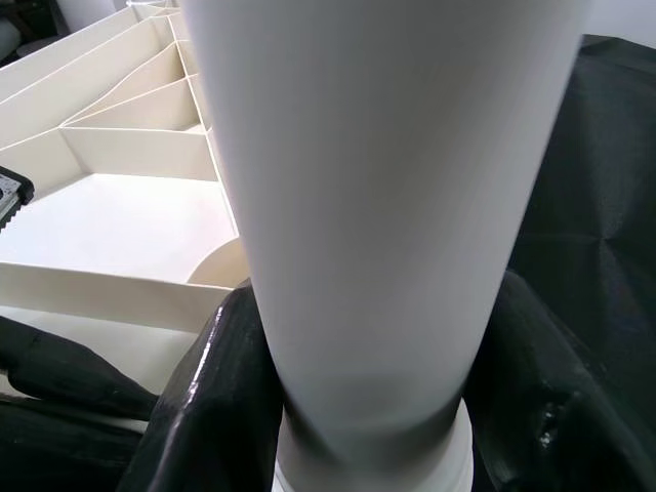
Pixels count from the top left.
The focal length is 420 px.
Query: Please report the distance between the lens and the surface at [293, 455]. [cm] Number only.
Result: 7.4
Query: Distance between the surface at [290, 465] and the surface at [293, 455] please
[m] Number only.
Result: 0.004
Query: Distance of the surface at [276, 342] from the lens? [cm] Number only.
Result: 6.2
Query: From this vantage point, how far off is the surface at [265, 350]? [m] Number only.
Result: 0.063
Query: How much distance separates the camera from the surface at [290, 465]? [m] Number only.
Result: 0.076
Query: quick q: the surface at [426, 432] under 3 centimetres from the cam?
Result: No
